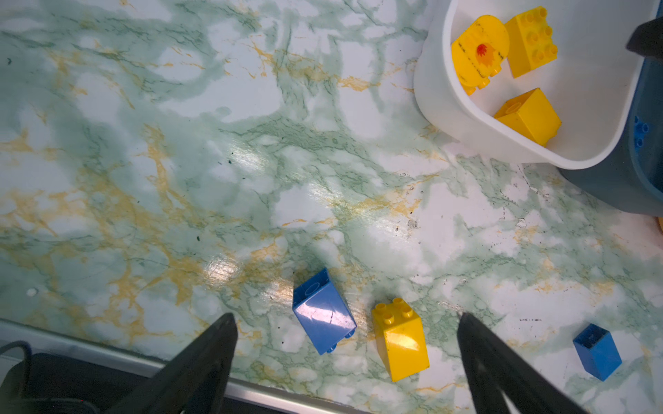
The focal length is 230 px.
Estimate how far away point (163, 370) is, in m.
0.063
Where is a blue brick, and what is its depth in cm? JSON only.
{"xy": [322, 311], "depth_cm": 16.5}
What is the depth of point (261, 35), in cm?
18.6
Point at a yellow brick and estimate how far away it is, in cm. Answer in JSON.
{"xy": [399, 341], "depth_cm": 17.6}
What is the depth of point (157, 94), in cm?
17.1
